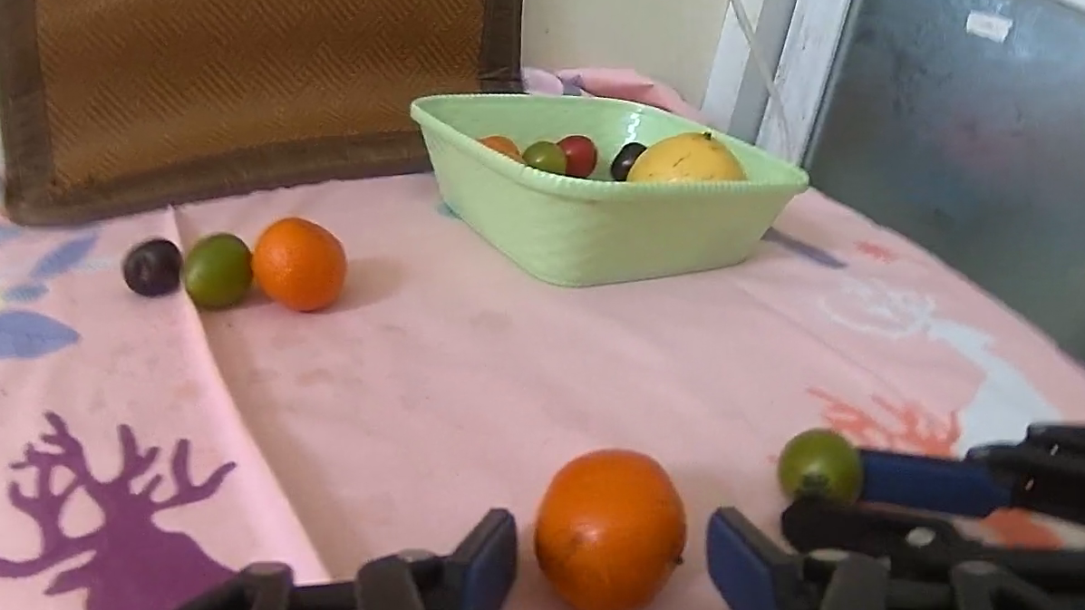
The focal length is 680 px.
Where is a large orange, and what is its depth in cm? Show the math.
Position in the image: (613, 514)
Opposite edges: (554, 587), (667, 474)
Size in pixels = √((667 - 554)² + (587 - 474)²) = 160 px
Actual size ≈ 3.6 cm
Distance = focal length · actual size / size in pixels = 680 · 3.6 / 160 = 15.3 cm
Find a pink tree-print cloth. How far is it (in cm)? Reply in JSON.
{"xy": [89, 449], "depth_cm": 15.7}
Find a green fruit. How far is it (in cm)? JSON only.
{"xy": [220, 265], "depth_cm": 22.0}
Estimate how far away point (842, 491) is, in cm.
19.5
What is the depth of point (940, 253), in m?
0.551
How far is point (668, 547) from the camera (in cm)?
14.6
